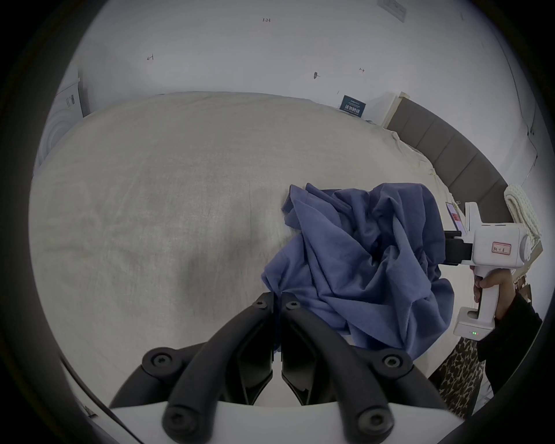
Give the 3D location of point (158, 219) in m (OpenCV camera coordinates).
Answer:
(-0.150, -0.004, 0.171)

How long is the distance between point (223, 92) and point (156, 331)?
934mm

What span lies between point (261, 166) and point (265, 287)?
19.6 cm

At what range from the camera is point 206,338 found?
0.12 m

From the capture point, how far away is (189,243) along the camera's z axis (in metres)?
0.17

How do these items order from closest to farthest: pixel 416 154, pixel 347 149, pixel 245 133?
pixel 245 133 → pixel 347 149 → pixel 416 154

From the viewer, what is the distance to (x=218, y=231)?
0.18 meters

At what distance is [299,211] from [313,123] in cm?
45.1

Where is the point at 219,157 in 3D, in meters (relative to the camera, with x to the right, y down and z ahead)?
(-0.101, -0.112, 0.259)

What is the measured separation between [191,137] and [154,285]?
29.3 centimetres

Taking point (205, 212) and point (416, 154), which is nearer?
point (205, 212)

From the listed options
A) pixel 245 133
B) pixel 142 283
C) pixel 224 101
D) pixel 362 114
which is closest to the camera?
pixel 142 283

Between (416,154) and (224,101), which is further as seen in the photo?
(416,154)

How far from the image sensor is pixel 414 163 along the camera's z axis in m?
0.54

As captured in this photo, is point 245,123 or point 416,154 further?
point 416,154

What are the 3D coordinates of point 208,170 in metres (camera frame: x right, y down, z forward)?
(-0.111, -0.083, 0.237)

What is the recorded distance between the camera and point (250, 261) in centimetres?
17.3

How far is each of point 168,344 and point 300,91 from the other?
1128 mm

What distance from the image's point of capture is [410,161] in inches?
21.06

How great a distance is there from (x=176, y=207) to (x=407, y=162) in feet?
2.51

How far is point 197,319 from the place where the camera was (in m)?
0.12

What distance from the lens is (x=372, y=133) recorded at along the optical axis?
0.62 meters

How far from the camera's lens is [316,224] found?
160 mm
